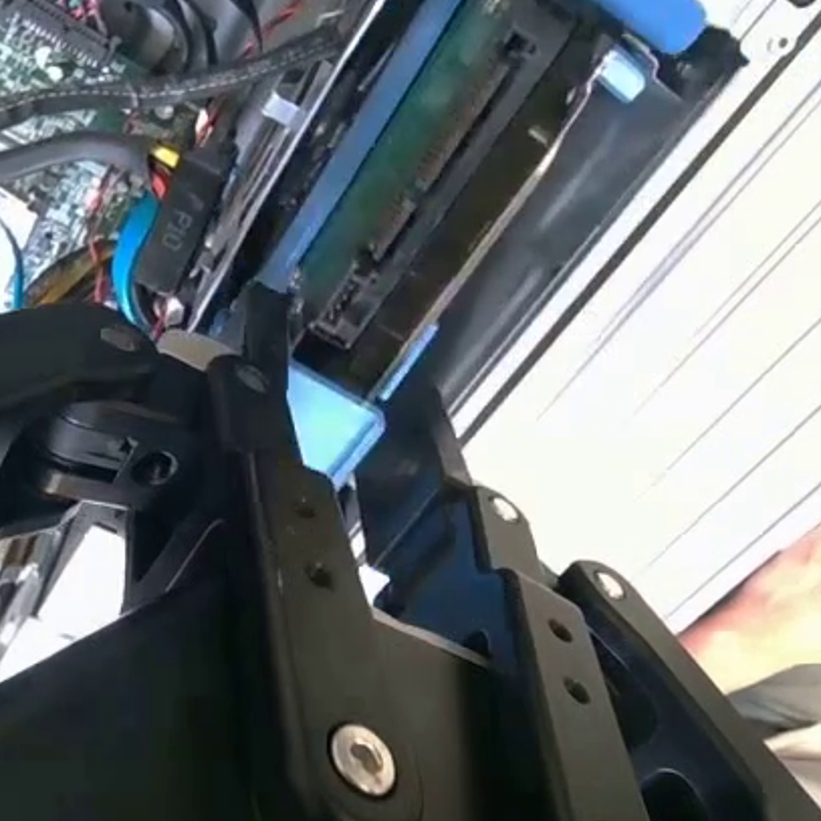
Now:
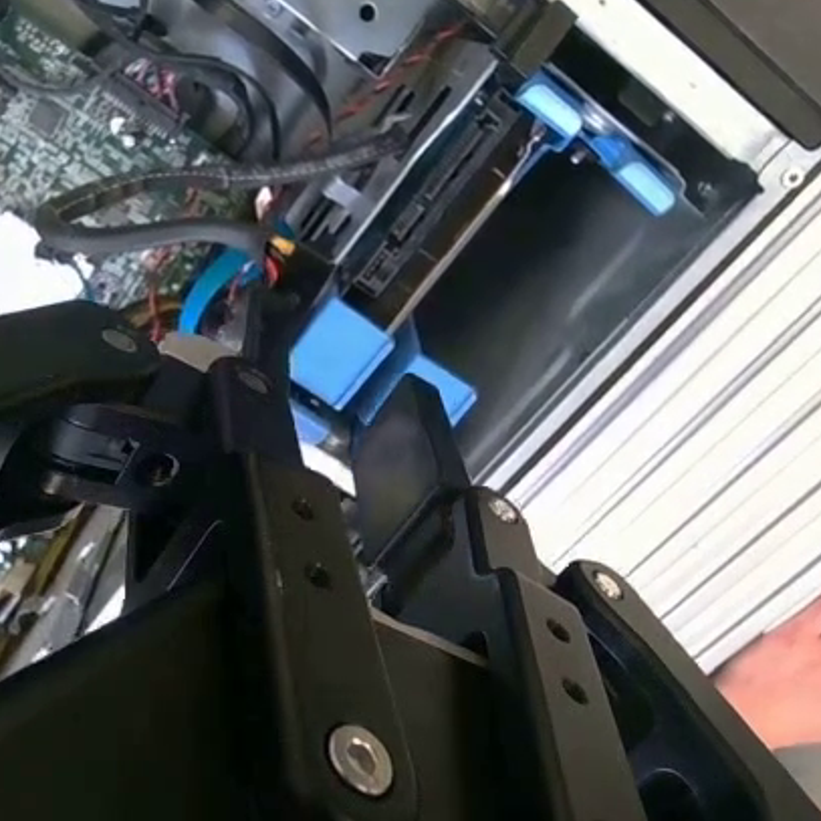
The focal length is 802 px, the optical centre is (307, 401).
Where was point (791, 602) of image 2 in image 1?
[805, 520]
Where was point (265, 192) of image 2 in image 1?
[202, 118]
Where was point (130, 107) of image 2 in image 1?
[54, 35]
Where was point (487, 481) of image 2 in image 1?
[457, 415]
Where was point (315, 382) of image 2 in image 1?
hidden
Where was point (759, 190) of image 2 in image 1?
[743, 62]
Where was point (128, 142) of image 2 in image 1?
[55, 74]
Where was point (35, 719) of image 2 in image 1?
on the gripper
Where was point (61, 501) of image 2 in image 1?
on the gripper
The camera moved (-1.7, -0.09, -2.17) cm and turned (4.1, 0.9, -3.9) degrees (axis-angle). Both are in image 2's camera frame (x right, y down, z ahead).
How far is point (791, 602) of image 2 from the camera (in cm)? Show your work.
In image 1: (805, 520)
Lens distortion: small
Without the rotation = (805, 520) rotated by (-4.1, -0.9, 3.9) degrees = (784, 611)
Shift in y = 611 - 602 = 9 px, too small to triangulate
Depth by eye ≈ 44.3 cm
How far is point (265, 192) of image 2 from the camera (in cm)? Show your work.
In image 1: (202, 118)
Lens distortion: small
Without the rotation = (202, 118) rotated by (-4.1, -0.9, 3.9) degrees = (209, 174)
Shift in x = 209 - 265 = -56 px
Pixels from centre = 209 - 307 = -98 px
Depth = (focal length × move right - pixels from centre × move ahead) / shift = (802 × (-1.7) - (-98) × (-2.17)) / (-56) = (-1363.4 - 212.66) / (-56) = -1576.06 / (-56) = 28.1 cm
